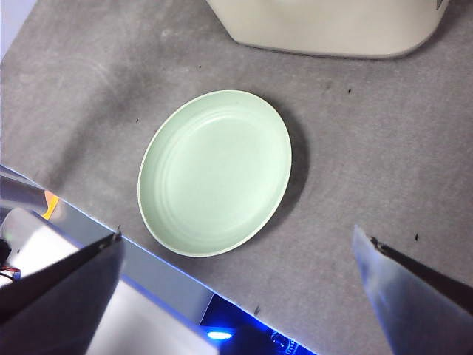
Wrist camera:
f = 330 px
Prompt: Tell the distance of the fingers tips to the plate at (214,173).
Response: 26.7 centimeters

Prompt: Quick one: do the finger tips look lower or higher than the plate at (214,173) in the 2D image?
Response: lower

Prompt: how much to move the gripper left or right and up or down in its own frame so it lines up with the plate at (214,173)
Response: left by 3.2 centimeters and down by 6.8 centimeters

